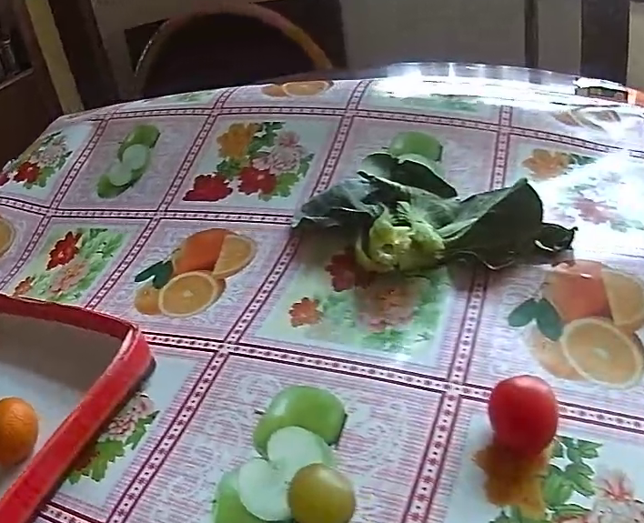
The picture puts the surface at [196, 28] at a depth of 172 cm.
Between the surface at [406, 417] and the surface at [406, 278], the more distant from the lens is the surface at [406, 278].
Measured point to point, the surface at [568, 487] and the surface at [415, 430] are 7 cm apart.
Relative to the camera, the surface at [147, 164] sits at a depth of 47 cm.
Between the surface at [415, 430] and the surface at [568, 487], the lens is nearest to the surface at [568, 487].
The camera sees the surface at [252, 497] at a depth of 22 cm.
